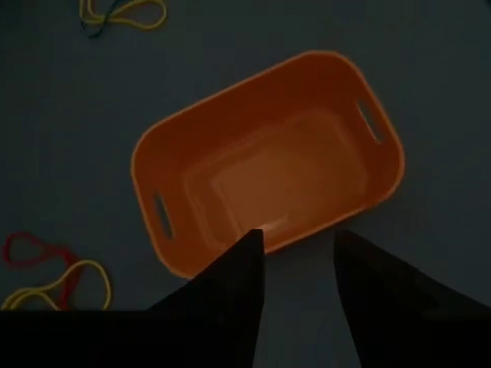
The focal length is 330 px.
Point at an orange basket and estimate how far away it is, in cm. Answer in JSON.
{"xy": [271, 159], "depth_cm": 25.6}
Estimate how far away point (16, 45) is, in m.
0.33
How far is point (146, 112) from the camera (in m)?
0.29
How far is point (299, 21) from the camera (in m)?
0.28
